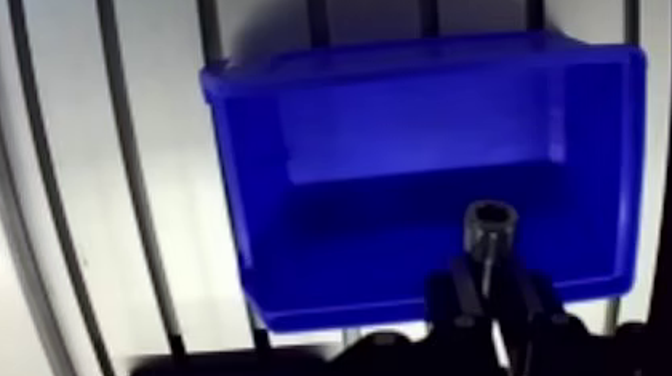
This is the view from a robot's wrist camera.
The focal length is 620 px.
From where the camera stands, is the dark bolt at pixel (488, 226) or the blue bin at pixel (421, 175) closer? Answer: The dark bolt is in front.
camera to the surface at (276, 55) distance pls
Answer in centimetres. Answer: About 27.6 centimetres.
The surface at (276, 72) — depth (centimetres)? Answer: Approximately 21.5 centimetres.
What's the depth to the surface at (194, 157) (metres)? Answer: Around 0.295 metres.
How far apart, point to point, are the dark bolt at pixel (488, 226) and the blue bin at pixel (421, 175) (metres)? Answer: They're about 0.133 metres apart.
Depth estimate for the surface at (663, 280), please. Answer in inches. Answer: Roughly 53.9 inches from the viewpoint.
